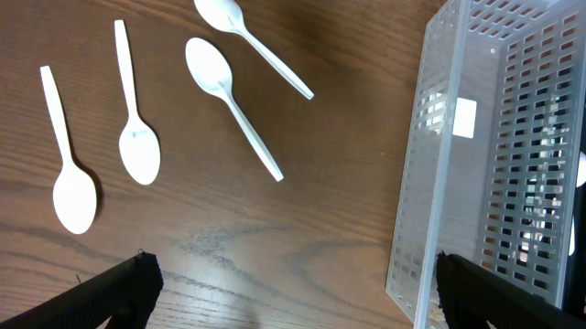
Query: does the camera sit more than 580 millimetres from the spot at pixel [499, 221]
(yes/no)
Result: No
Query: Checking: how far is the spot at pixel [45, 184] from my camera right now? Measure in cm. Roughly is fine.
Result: Around 29 centimetres
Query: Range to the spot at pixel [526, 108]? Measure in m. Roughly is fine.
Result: Around 0.32 metres
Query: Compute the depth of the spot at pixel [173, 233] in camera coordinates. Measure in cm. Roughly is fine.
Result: Around 30 centimetres
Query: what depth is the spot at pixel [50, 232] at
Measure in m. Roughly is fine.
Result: Around 0.28 metres
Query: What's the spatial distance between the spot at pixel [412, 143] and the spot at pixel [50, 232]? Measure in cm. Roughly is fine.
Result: Around 38 centimetres
